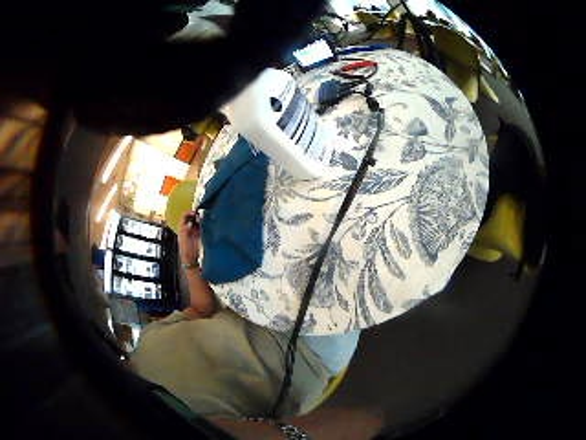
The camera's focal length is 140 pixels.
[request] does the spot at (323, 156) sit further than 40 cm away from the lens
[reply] No
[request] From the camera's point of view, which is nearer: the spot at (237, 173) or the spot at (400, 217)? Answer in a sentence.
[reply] The closer one is the spot at (400, 217).
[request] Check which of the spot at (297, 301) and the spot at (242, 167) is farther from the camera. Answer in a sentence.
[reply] The spot at (242, 167) is the farther one.
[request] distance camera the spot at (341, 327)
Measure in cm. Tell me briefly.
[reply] Estimated at 13 cm.
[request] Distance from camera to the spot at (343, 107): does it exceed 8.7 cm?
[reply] Yes
